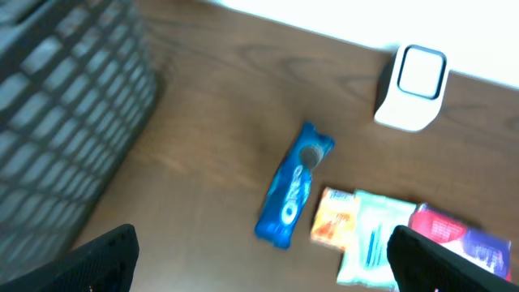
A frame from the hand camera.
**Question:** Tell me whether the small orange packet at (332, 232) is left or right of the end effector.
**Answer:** right

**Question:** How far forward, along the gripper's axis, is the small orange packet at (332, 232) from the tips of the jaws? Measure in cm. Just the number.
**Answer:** 20.1

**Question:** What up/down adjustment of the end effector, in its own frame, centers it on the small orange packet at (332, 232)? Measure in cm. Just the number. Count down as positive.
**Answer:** 19.3

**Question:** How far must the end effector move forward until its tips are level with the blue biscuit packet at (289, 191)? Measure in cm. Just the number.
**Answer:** 24.0

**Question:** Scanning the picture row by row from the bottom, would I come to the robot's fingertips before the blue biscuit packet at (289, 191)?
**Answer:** yes

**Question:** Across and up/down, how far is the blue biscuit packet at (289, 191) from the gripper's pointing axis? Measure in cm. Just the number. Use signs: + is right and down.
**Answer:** 4.0, 15.2

